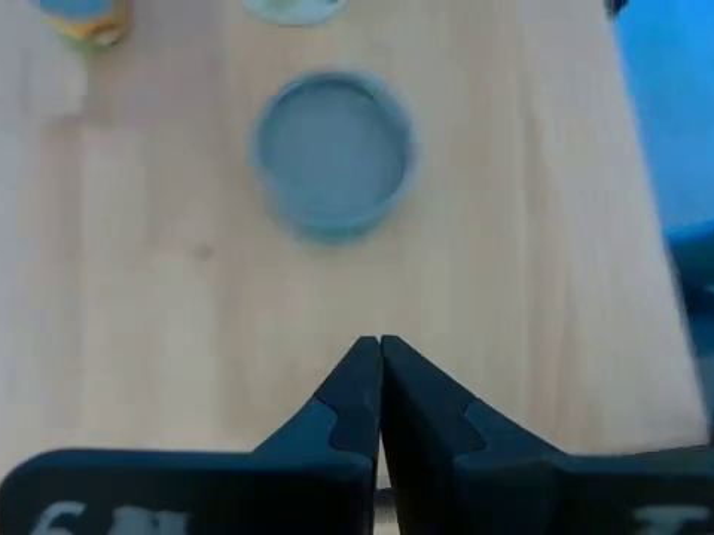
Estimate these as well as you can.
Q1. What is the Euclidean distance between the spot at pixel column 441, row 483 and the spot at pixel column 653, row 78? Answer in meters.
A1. roughly 1.648 meters

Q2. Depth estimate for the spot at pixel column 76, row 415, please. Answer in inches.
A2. About 12.6 inches from the camera.

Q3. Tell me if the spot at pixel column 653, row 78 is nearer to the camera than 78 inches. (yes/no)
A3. Yes.

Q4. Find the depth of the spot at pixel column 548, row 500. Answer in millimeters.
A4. About 39 millimeters from the camera.

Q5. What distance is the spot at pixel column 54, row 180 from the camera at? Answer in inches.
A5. Estimated at 13.9 inches.

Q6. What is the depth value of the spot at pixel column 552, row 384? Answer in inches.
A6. Approximately 8.3 inches.

